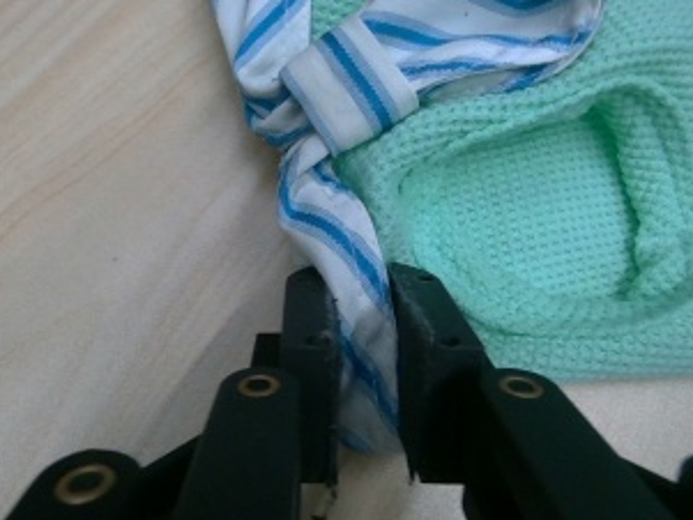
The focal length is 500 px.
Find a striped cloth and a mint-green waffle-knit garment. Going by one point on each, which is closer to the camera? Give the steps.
Striped cloth: pixel (415, 51), depth ≈ 10.0 cm
Mint-green waffle-knit garment: pixel (553, 189), depth ≈ 12.4 cm
Compare the depths: 10.0 < 12.4
Closer: striped cloth
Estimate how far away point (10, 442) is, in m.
0.104
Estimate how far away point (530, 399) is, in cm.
6.6
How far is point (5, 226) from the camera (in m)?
0.118
